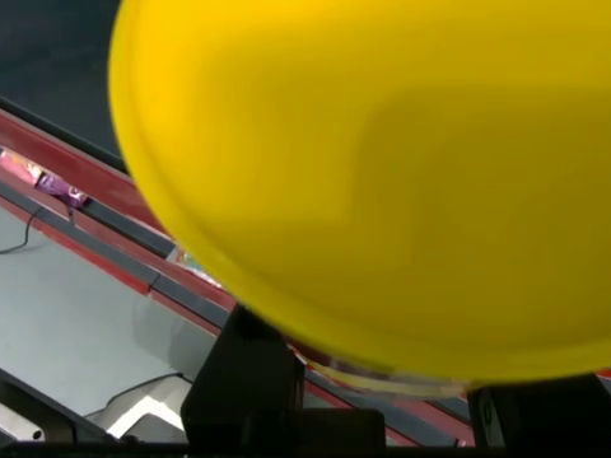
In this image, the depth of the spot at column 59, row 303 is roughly 4.3 feet.
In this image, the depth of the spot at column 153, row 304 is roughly 4.1 feet.
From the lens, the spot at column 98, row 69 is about 1.3 feet away.
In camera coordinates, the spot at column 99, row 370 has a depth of 4.0 feet.
